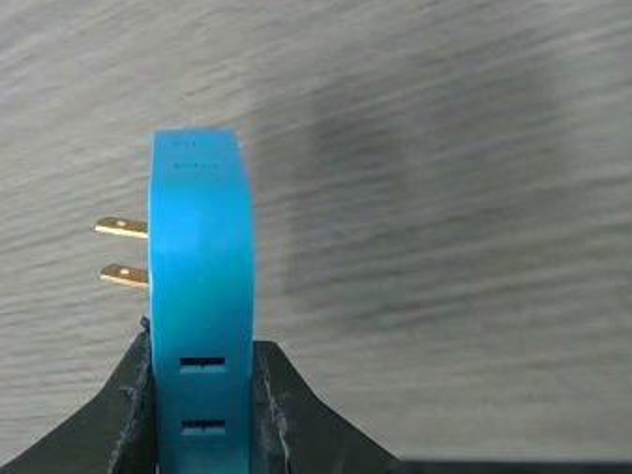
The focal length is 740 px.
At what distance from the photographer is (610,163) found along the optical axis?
0.528 feet

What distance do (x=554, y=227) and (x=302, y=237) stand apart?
0.062 meters

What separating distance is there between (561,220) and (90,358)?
15.4 centimetres

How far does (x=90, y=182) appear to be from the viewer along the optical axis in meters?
0.226

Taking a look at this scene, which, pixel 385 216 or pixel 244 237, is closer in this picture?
pixel 244 237

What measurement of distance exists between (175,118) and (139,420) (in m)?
0.124

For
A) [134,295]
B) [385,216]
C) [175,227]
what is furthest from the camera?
[134,295]

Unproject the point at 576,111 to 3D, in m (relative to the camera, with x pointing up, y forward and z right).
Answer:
(0.026, 0.162, 0.054)

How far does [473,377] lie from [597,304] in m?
0.034

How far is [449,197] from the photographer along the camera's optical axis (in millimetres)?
177

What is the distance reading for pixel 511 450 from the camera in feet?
0.593

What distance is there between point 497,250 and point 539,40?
0.151 feet

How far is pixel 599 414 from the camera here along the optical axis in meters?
0.171

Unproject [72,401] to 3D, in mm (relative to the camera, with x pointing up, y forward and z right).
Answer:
(-58, 248, -86)

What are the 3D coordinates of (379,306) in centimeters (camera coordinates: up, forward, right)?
(-1.8, 19.0, 1.6)

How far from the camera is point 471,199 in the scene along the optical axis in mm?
175

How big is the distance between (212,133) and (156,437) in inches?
2.25

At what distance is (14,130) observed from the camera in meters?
0.238

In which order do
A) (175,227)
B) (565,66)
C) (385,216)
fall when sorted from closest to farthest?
(175,227), (565,66), (385,216)

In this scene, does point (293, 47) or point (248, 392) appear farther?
point (293, 47)

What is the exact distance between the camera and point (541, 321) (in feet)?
0.566

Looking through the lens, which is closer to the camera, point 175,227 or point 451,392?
point 175,227

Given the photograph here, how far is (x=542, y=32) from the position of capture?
162 mm
